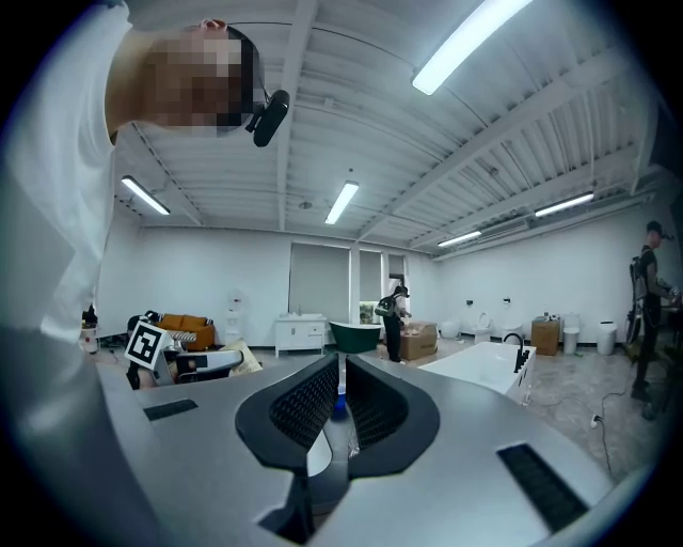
- distance from camera to pixel column 243, row 322: 10 ft
- greater camera distance (pixel column 413, row 173, pixel column 320, row 131): Pixel column 413, row 173
- measured distance pixel column 320, row 131 to pixel column 340, row 282: 11 ft
- pixel column 340, row 282 z distance from camera: 14 ft
- direct distance pixel column 285, row 183–pixel column 413, row 173: 6 ft
- measured depth of pixel column 314, row 233: 12 ft
